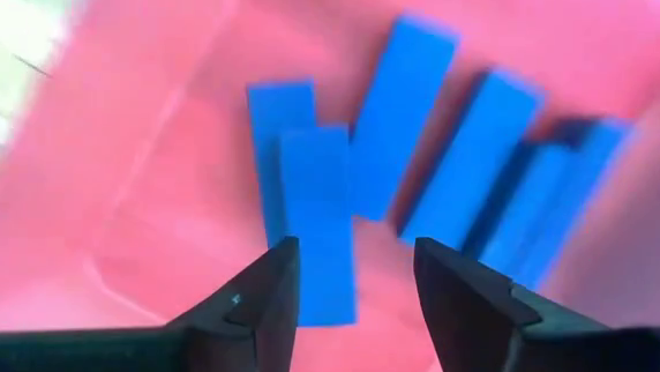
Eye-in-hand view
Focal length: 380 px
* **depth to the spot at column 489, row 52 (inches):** 6.1
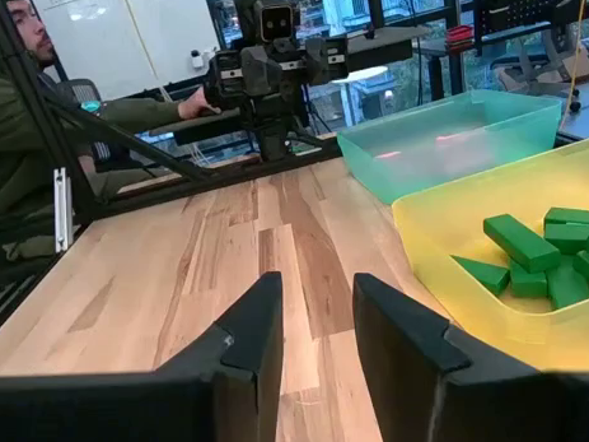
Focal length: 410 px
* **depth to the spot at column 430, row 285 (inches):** 13.9
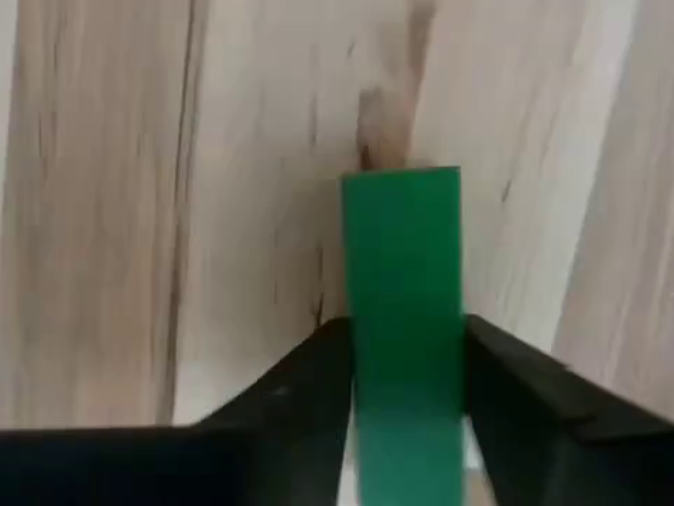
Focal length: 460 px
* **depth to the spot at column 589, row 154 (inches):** 3.3
